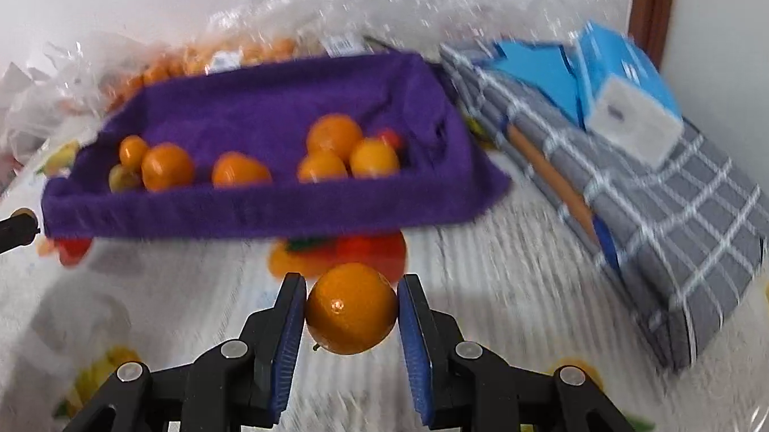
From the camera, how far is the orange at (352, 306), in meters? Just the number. 0.106
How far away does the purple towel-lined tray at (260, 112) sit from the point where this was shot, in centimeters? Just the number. 34.0
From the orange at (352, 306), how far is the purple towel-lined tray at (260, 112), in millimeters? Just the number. 278
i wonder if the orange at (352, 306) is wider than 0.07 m No.
